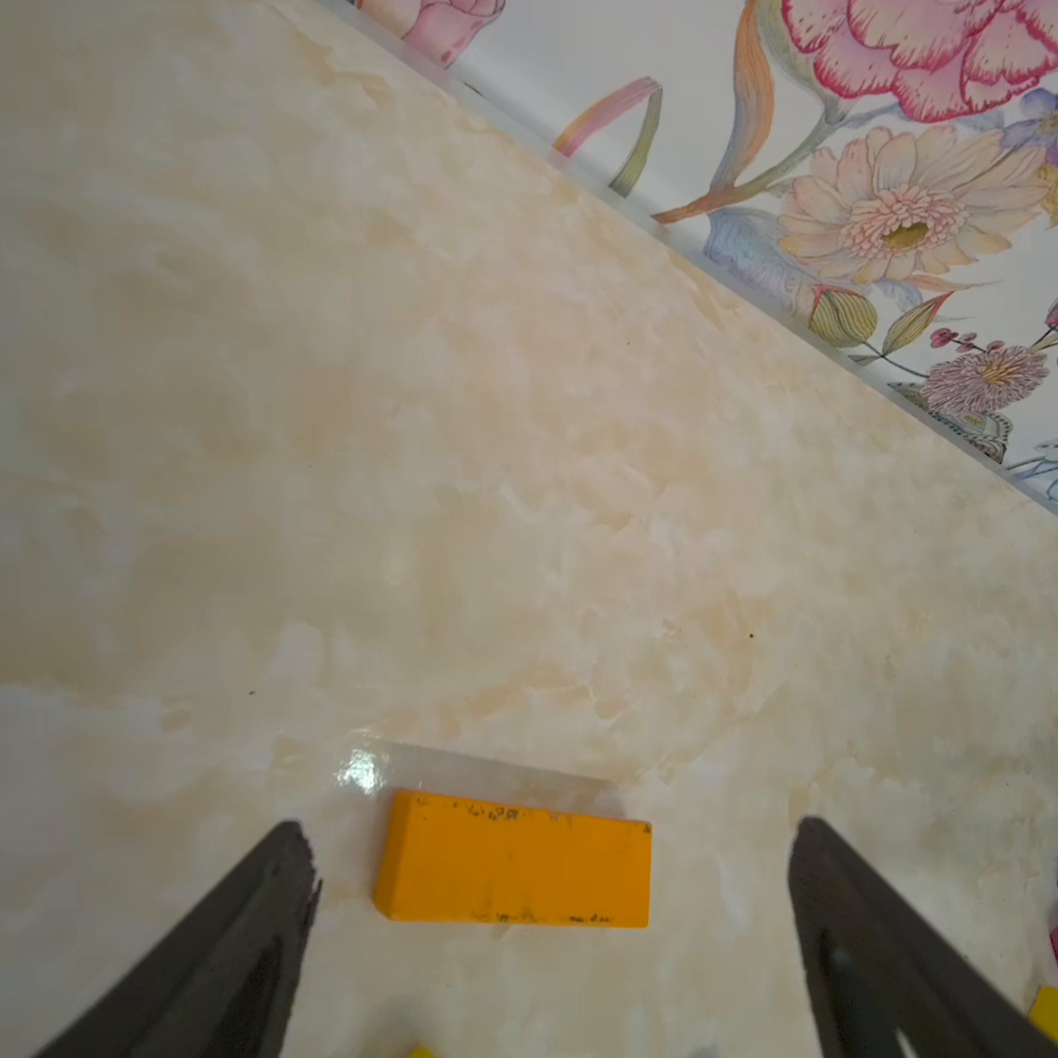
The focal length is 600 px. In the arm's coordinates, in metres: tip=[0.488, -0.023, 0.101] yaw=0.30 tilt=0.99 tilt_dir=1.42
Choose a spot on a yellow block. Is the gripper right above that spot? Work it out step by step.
Yellow block: at (482, 862)
Spot straight below the gripper: (370, 823)
Gap right in the picture ≈ 0.028 m
Gap up in the picture ≈ -0.009 m
Picture right, in the arm's axes = (cos(yaw), sin(yaw)) = (cos(0.30), sin(0.30)) = (0.955, 0.296)
Picture up, in the arm's axes = (-sin(yaw), cos(yaw)) = (-0.296, 0.955)
Move = gap right * picture right + gap up * picture up = 0.028 * (0.955, 0.296) + (-0.009) * (-0.296, 0.955) = (0.029, 0.000) m
New position = tip + move = (0.488, -0.023) + (0.029, 0.000) = (0.517, -0.023) m
Distance to move = sqrt(0.029^2 + 0.000^2) = 0.029 m
Lined up (within 0.02 m)? 0.029 >= 0.02, so no
